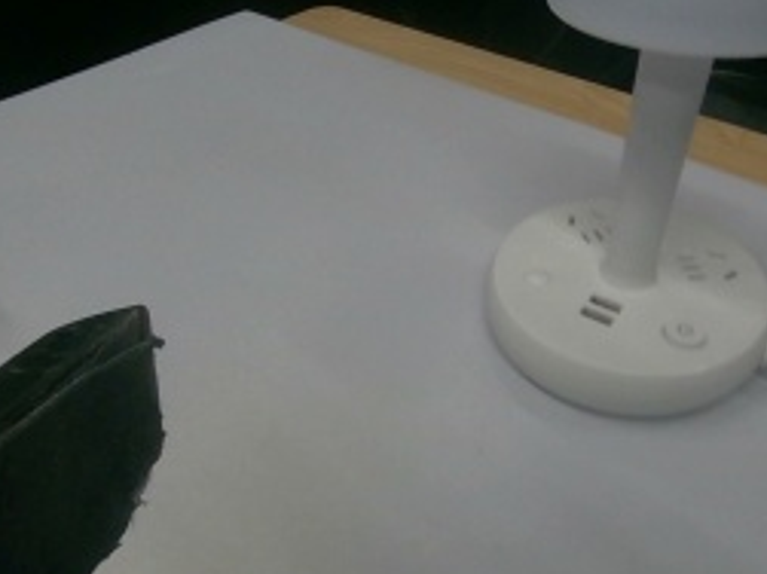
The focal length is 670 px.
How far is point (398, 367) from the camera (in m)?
0.288
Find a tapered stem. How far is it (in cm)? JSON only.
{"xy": [670, 80], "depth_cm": 21.9}
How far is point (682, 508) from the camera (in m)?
0.234
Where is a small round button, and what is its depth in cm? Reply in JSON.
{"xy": [686, 334], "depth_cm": 25.4}
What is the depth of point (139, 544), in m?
0.233
